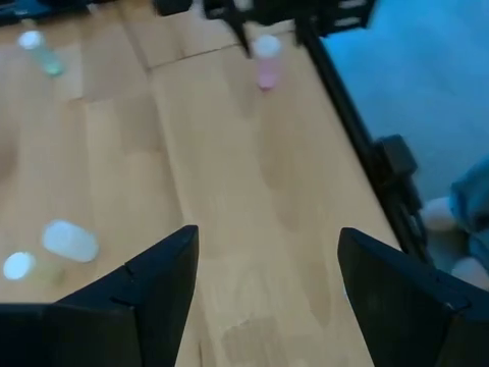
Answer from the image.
Going by the hand-eye camera, the hand must shift toward the pinkish bottle near (268, 46) up.
The camera is separated from the pinkish bottle near (268, 46) by 350 mm.
